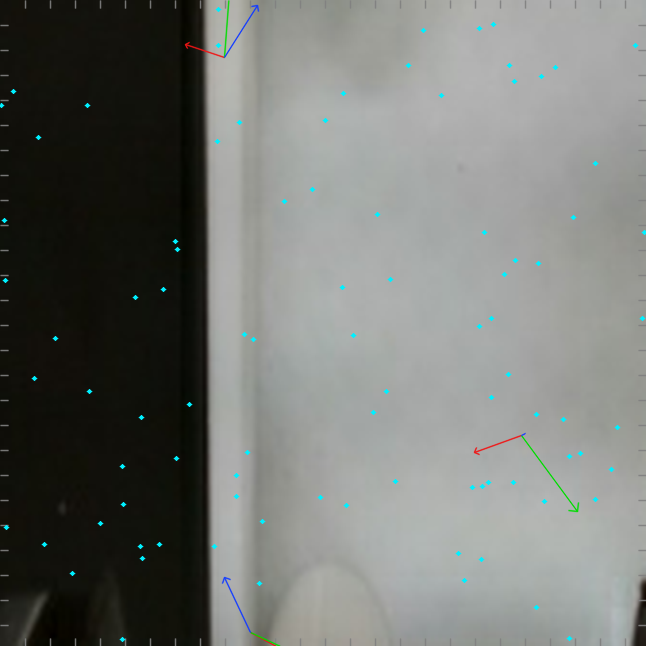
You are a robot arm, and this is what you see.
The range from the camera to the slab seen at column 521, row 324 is 14.8cm.
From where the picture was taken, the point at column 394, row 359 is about 15.1cm away.
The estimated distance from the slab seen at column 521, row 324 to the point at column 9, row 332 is 12.8cm.
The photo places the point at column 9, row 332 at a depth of 15.6cm.
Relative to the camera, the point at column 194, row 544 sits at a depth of 16.2cm.
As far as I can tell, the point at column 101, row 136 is 14.8cm from the camera.
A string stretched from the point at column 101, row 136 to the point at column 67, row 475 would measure 5.1cm.
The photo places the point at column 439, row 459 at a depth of 15.4cm.
